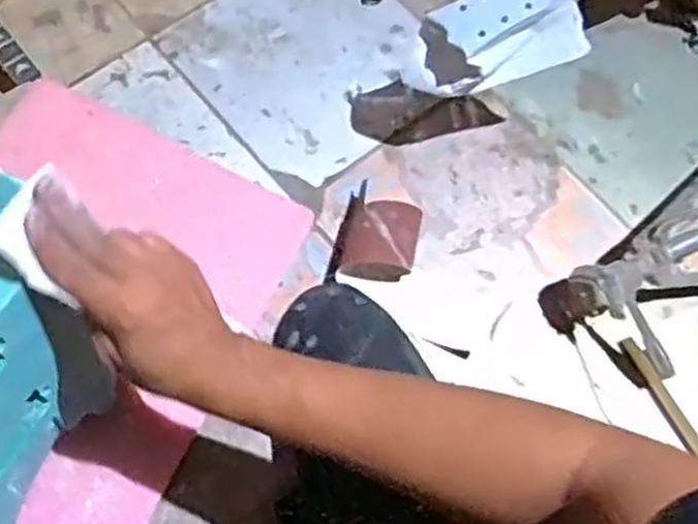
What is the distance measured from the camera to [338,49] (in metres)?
1.382

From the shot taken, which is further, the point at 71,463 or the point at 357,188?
the point at 357,188

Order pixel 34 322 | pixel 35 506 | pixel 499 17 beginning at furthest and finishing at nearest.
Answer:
pixel 499 17 > pixel 35 506 > pixel 34 322

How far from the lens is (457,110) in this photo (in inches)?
53.84

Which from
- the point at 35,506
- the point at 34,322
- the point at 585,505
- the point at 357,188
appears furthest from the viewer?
the point at 357,188

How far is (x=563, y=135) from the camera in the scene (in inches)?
54.86

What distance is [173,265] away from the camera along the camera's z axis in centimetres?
48.1

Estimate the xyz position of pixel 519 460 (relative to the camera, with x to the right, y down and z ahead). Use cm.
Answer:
(8.8, 10.8, 44.4)

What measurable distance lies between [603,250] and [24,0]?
1.037 m

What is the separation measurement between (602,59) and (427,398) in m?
1.094

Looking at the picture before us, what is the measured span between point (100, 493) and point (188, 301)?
276 millimetres

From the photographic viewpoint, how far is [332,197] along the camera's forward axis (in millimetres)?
1269

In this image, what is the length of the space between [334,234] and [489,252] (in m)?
0.241

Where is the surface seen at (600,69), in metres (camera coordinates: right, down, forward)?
(0.401, -0.317, 1.420)

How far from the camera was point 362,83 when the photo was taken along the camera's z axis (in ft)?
4.423

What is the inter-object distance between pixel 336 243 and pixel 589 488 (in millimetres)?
816

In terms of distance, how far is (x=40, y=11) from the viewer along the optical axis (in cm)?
128.7

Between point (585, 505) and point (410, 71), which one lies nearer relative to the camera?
point (585, 505)

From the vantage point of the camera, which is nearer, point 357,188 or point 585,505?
point 585,505

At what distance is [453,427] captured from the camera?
462 mm

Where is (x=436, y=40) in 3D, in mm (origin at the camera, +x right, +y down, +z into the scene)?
(107, -293, 1096)

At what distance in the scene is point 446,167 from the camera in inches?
52.90

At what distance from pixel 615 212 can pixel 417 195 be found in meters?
0.316
